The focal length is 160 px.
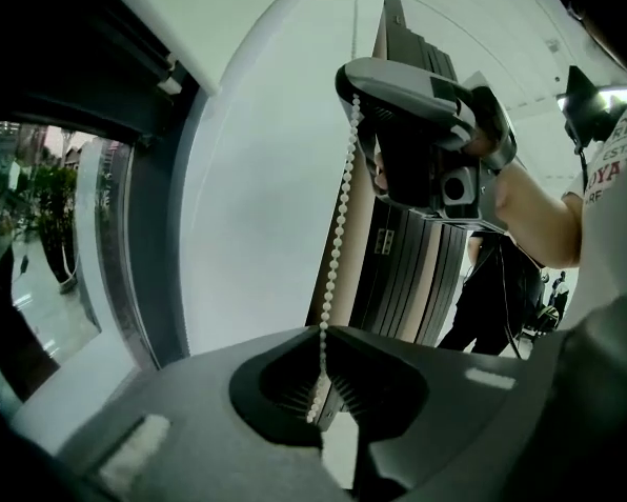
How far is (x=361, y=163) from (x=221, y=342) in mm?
460

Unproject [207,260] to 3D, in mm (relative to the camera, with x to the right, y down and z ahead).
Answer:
(-177, 16, 238)

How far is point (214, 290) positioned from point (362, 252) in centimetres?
28.7

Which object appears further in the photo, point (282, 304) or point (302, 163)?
point (282, 304)

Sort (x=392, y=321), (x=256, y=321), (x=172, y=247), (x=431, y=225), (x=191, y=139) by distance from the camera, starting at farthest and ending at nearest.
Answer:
(x=392, y=321) → (x=431, y=225) → (x=256, y=321) → (x=172, y=247) → (x=191, y=139)

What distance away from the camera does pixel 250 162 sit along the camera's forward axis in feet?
0.678

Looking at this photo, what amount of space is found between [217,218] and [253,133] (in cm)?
13.9

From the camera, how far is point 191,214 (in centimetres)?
21.8

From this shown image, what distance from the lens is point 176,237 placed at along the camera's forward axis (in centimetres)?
21.9

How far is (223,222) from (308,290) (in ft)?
0.583

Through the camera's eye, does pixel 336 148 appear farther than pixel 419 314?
No

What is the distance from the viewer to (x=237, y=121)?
188 millimetres

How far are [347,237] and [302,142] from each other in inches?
7.14

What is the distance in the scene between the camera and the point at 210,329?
27.4 cm

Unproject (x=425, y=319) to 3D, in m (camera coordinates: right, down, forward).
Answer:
(0.421, 0.259, 0.495)

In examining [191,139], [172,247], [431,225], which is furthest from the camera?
[431,225]

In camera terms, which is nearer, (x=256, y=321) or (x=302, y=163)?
(x=302, y=163)

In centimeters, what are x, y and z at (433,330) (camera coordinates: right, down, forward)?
(49.3, 33.1, 51.4)

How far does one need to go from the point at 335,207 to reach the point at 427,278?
0.441 metres

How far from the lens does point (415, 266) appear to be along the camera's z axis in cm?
44.0

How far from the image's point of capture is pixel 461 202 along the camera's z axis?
0.093 meters

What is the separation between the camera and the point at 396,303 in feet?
1.527

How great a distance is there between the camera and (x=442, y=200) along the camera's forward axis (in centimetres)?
11.2
